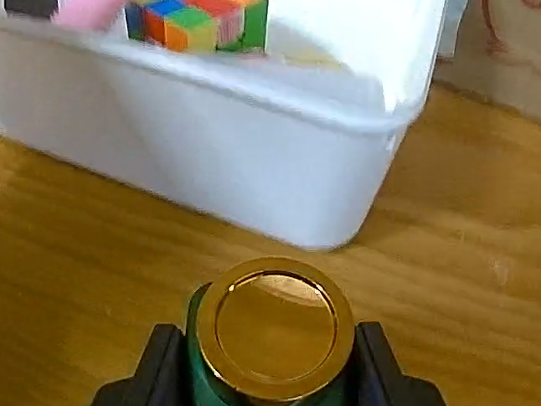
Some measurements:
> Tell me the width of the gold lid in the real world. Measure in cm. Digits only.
2.9
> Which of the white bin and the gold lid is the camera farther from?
white bin
